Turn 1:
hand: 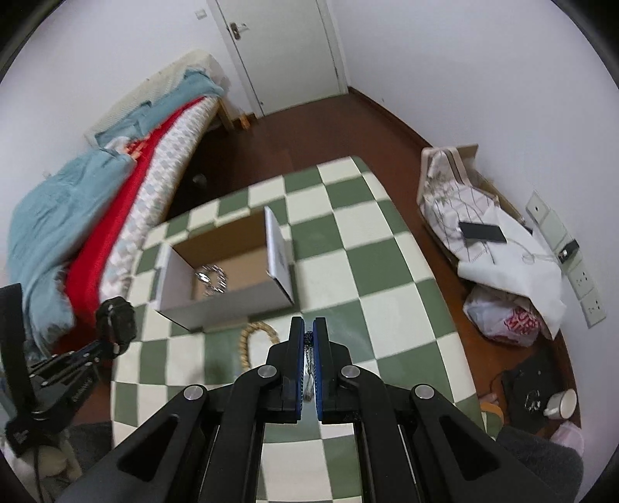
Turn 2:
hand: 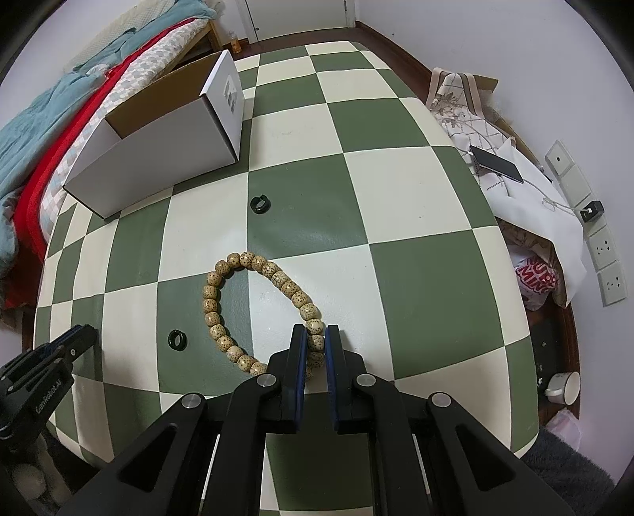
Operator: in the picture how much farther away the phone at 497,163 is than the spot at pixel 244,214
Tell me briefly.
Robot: Around 26.6 centimetres, I think.
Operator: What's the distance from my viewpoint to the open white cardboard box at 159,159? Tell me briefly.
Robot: Around 15.3 centimetres.
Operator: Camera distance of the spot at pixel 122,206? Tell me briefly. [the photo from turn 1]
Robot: 58.3 centimetres, roughly.
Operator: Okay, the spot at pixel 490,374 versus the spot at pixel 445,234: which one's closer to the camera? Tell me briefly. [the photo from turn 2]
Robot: The spot at pixel 490,374 sits closer.
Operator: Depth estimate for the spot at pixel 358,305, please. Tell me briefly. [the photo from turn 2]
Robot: Maybe 13.3 centimetres.
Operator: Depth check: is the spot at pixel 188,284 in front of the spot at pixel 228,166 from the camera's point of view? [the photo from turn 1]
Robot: yes
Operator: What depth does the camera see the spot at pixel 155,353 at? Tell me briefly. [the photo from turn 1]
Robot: Around 31.3 centimetres.
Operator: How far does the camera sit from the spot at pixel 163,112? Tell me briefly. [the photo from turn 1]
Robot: Depth: 130.5 centimetres.
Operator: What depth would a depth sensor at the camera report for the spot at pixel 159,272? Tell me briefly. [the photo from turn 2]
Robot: Maybe 15.6 centimetres.
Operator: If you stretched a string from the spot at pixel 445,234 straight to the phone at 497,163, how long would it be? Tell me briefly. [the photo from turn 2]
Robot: About 51.6 centimetres, straight-line.
